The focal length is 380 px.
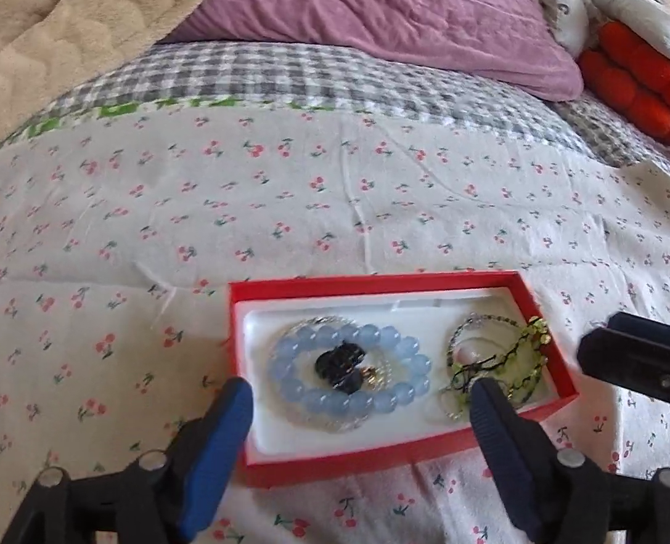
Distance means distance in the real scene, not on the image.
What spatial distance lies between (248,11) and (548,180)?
1.525 feet

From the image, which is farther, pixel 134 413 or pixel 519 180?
pixel 519 180

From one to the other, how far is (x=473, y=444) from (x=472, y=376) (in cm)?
4.2

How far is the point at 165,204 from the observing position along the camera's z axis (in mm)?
267

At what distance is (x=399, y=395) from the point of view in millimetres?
176

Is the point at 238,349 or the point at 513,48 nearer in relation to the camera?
the point at 238,349

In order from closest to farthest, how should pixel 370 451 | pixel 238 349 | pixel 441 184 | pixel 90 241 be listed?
pixel 370 451
pixel 238 349
pixel 90 241
pixel 441 184

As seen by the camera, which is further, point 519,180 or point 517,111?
point 517,111

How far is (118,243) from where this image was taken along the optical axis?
231 mm

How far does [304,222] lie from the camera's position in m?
0.275

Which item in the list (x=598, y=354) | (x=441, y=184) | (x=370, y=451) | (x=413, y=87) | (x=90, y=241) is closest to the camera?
(x=598, y=354)

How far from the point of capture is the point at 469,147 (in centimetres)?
37.5

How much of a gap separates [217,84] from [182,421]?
0.321 m

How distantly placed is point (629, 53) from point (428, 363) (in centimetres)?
93.9

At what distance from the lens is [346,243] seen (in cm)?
27.7

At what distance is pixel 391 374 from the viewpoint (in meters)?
0.185

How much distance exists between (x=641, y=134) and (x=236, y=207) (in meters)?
0.874

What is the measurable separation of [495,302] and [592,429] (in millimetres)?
117

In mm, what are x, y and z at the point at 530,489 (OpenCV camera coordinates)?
(40, 45, 62)

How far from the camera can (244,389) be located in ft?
0.360

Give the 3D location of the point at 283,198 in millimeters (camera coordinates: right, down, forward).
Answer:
(-42, -60, 303)

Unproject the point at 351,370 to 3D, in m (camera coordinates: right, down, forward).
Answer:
(0.007, 0.046, 0.174)

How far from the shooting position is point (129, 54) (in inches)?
14.55
